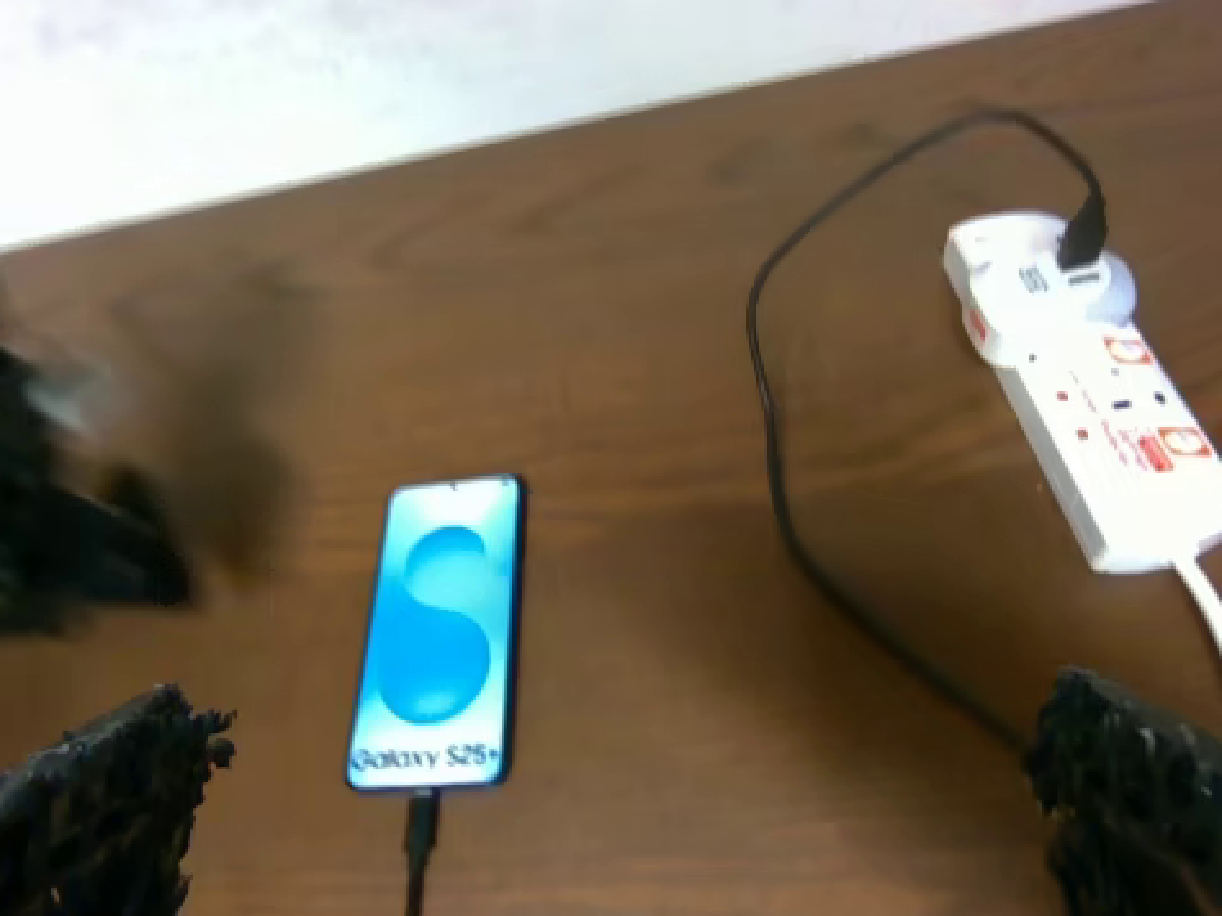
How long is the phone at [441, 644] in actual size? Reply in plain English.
Along its longest axis, the phone at [441, 644] measures 15 centimeters.

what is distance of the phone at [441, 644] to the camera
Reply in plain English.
The camera depth at the phone at [441, 644] is 40 centimeters.

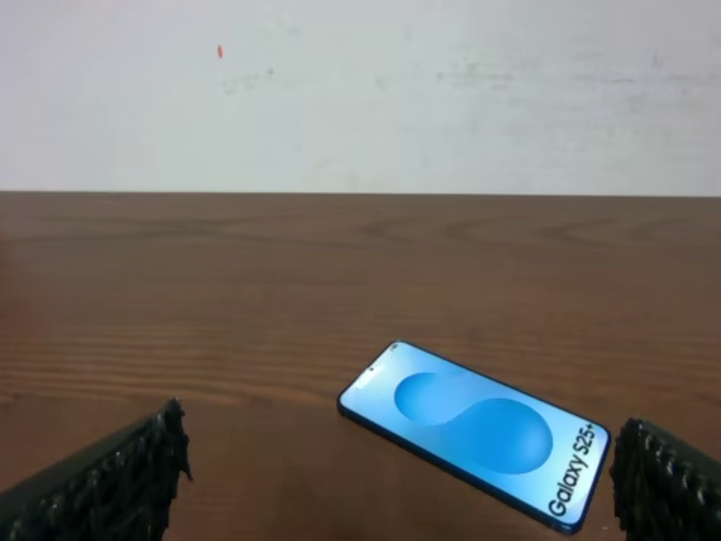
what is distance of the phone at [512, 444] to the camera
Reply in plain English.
The camera depth at the phone at [512, 444] is 28 centimeters.

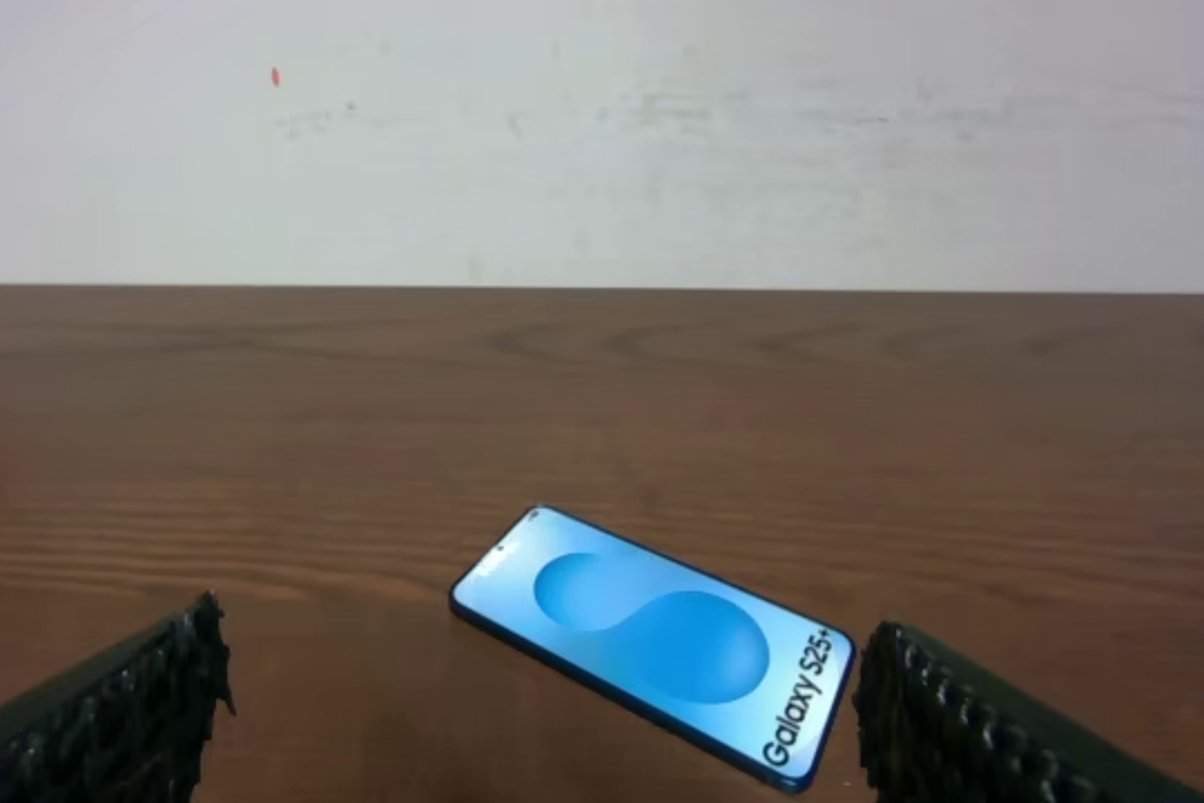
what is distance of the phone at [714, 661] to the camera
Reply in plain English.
The camera depth at the phone at [714, 661] is 28 centimeters.

